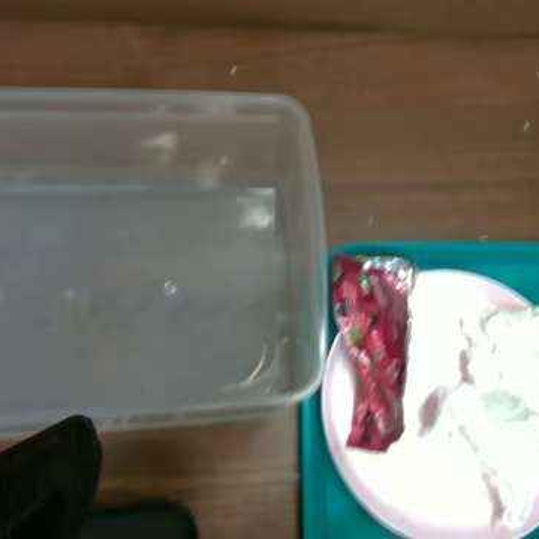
* **lateral correction for the plate at (419, 488):** Right.
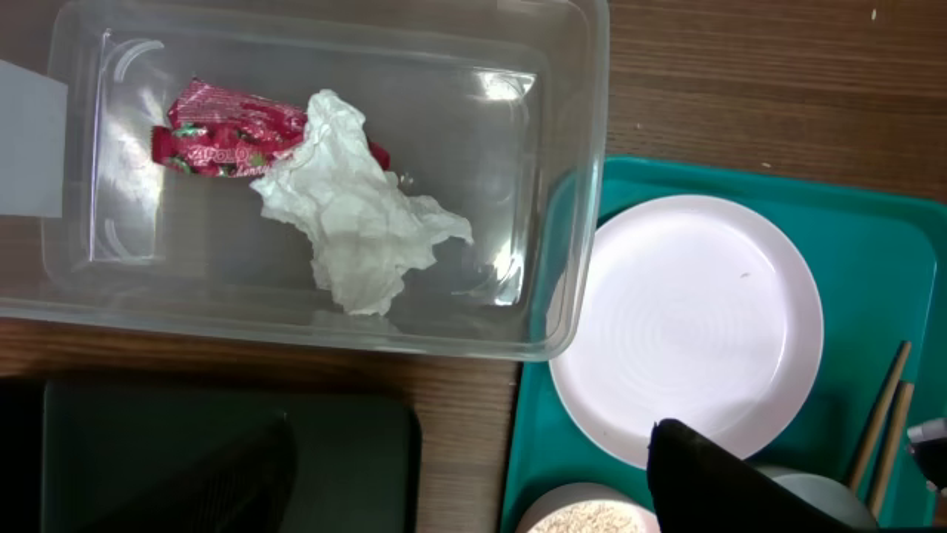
* **lateral correction for the red wrapper at (234, 131):** Left.
